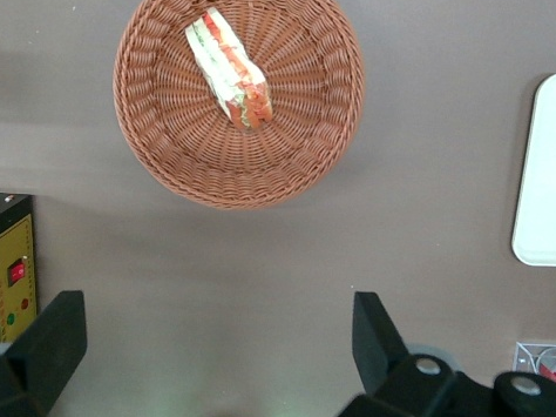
To center on the basket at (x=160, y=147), the arm must translate left.
From where the picture was taken, the basket is about 573 mm away.
The distance from the camera to the sandwich comes out to 479 mm.
To bring the jaws onto the sandwich vertically in the wrist view, the gripper should travel 87 mm up.
